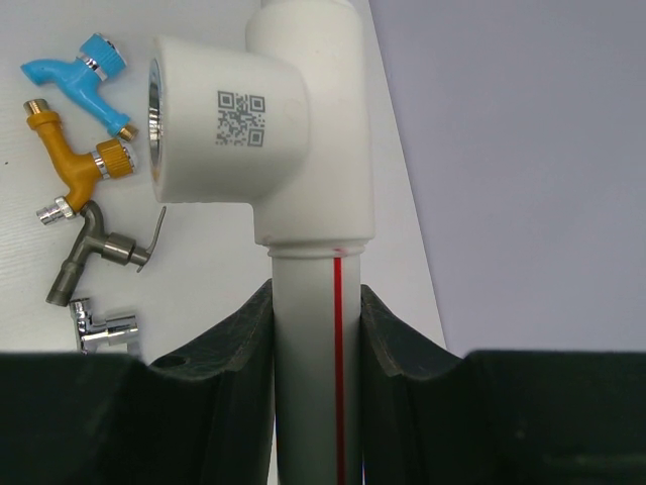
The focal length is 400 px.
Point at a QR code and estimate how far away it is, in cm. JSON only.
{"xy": [240, 111], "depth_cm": 8.4}
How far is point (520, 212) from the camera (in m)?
0.539
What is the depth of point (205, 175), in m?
0.087
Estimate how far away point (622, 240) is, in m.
0.448
